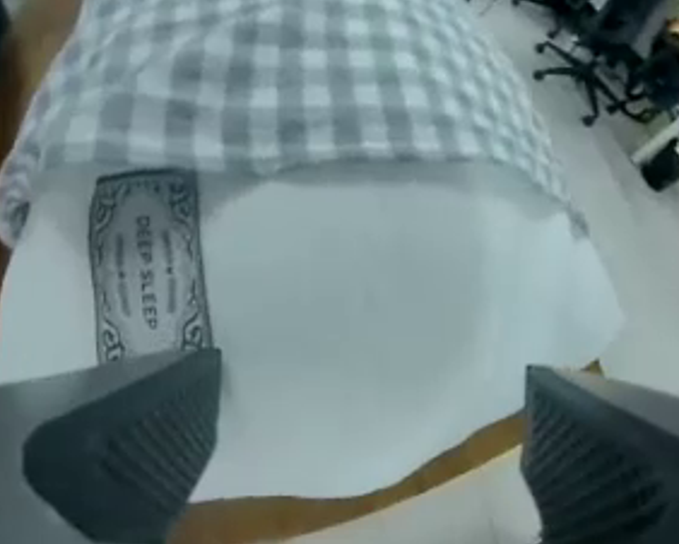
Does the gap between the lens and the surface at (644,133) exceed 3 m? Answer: no
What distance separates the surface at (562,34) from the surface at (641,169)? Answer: 1.02 m
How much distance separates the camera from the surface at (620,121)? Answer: 1.50 m
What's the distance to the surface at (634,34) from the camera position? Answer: 1.01 m
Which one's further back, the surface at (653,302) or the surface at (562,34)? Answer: the surface at (562,34)
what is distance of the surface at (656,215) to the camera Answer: 1.32 m
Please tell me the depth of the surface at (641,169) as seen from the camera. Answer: 1.40 m
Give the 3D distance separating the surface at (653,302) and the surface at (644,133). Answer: 1.07 m
